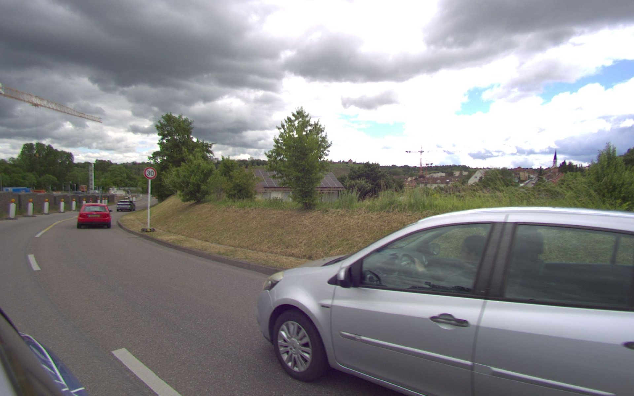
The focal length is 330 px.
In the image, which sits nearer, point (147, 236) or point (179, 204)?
point (147, 236)

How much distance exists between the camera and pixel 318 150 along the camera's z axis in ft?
37.4

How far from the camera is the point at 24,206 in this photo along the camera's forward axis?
104 feet

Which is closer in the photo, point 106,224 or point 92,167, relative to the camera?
point 106,224

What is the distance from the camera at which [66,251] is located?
33.3 feet

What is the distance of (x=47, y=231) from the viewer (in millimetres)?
16449

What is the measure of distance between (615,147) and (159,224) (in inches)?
1152

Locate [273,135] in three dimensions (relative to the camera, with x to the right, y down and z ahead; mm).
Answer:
(-1701, -2683, 14685)

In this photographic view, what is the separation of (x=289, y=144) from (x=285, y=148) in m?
0.28

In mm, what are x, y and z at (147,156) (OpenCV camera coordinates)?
(-24410, -5788, 48750)

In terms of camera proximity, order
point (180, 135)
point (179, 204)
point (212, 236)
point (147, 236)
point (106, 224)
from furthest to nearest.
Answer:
1. point (180, 135)
2. point (179, 204)
3. point (106, 224)
4. point (147, 236)
5. point (212, 236)

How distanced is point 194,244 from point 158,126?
44094 mm

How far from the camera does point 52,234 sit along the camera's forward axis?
49.2 feet

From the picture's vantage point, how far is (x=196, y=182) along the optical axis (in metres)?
20.3

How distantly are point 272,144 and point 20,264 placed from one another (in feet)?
31.5

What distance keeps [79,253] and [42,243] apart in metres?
3.81

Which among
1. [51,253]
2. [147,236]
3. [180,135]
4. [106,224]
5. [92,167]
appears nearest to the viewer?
[51,253]

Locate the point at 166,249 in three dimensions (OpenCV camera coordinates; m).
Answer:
(-4.73, 1.68, 10.73)

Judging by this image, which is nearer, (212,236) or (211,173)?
(212,236)

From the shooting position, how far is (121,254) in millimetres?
9432

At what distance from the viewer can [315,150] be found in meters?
11.2

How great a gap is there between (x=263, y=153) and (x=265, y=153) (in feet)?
0.33

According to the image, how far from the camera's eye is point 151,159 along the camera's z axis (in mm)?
57333
